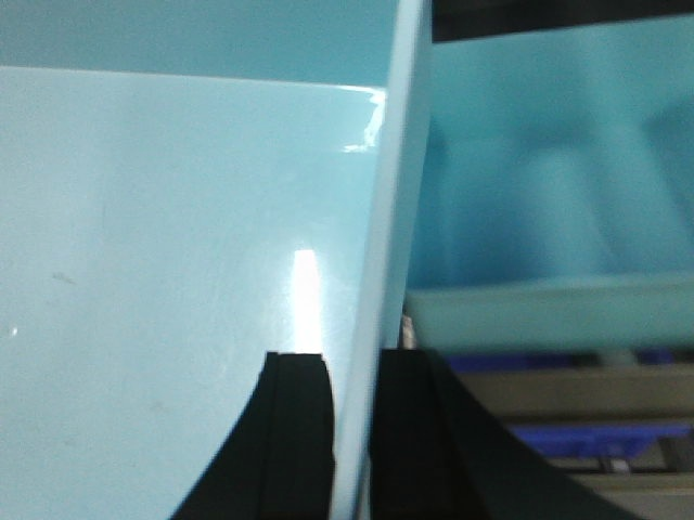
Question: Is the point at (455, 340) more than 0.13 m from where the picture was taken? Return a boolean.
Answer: True

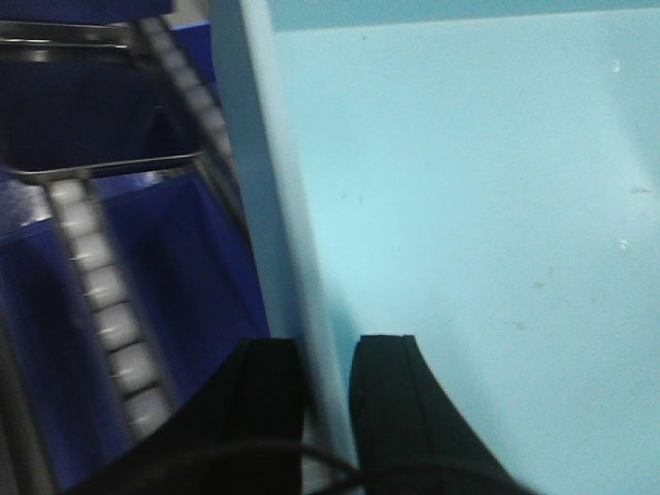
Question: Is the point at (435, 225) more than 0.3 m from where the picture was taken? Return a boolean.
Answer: False

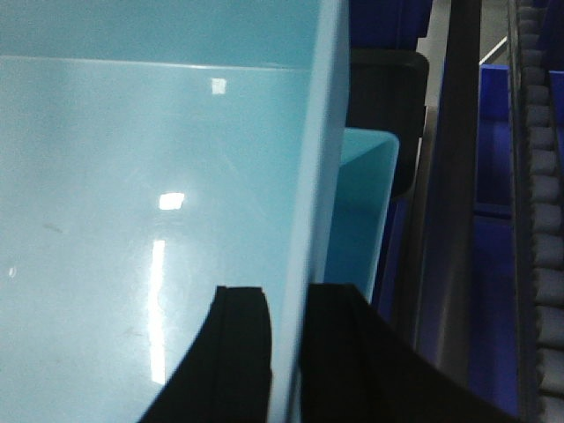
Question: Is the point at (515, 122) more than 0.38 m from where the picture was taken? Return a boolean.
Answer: True

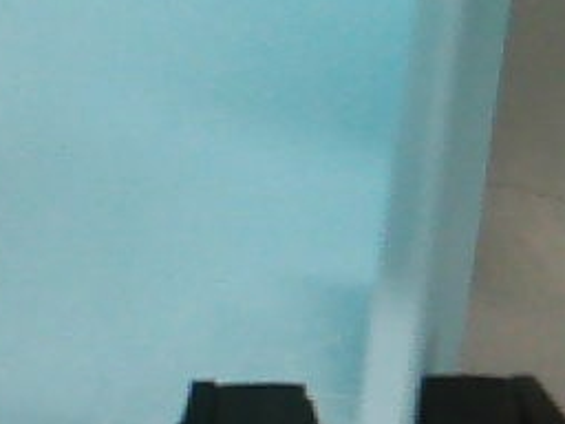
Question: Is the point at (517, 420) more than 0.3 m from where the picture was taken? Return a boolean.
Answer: False

